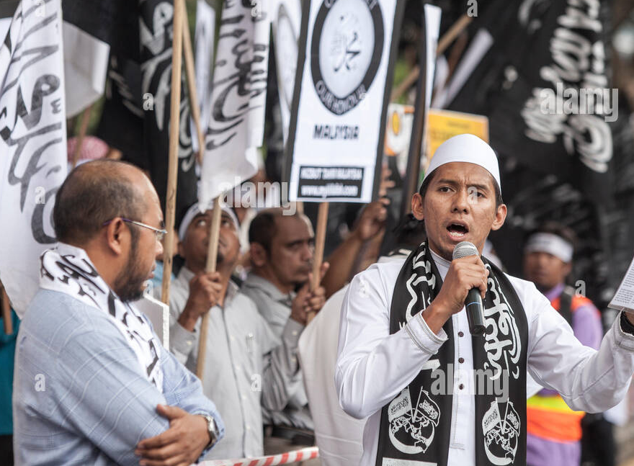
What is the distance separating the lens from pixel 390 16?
12.9 m

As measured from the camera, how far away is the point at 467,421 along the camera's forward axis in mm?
7812

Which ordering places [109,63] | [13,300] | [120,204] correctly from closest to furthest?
[120,204], [13,300], [109,63]

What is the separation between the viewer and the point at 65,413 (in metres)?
6.84

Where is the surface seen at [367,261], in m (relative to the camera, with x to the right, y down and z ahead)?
(0.31, 0.17, 14.85)

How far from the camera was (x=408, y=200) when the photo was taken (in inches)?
535

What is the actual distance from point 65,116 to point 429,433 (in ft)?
10.1

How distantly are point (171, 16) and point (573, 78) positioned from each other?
16.3ft

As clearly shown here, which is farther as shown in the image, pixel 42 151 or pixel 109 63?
pixel 109 63

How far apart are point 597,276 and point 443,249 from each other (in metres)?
11.8

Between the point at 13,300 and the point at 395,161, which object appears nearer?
the point at 13,300

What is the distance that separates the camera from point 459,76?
1837cm

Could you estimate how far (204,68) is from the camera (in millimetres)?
18218

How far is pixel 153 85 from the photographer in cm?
1223

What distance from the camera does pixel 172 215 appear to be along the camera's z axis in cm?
1050

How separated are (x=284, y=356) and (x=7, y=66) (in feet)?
10.5

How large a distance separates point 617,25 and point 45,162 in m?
21.2

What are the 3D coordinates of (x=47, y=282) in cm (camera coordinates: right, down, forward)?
(-79, 15, 710)

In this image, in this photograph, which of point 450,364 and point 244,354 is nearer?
point 450,364

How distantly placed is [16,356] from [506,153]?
10314mm

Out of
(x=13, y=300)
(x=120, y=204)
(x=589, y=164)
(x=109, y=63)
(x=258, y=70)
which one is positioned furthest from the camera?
(x=589, y=164)

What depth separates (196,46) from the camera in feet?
60.3

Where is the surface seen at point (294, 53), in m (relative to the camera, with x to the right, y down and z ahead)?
(-0.15, -1.16, 15.70)
